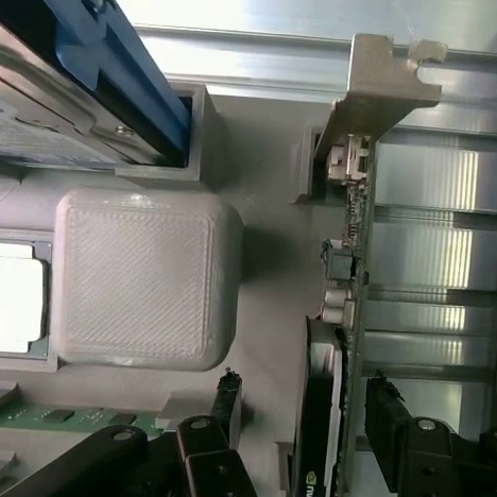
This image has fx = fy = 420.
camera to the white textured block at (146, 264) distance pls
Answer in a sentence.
The photo places the white textured block at (146, 264) at a depth of 6.4 centimetres.
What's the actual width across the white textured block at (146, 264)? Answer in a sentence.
In reality, the white textured block at (146, 264) is 2.9 centimetres wide.
